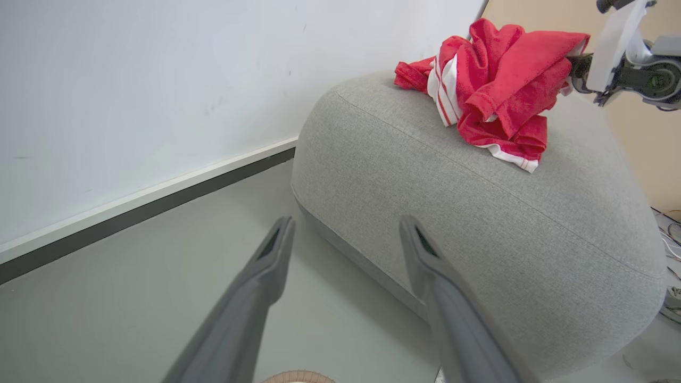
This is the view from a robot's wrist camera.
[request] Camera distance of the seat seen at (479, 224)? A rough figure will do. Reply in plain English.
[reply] Estimated at 32 centimetres.
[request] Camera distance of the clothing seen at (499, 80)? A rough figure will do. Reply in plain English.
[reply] Estimated at 29 centimetres.
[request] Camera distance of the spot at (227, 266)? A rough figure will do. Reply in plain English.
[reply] Estimated at 50 centimetres.
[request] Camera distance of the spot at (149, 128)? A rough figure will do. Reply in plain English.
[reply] Estimated at 44 centimetres.
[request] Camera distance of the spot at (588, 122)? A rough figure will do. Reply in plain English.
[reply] Estimated at 49 centimetres.
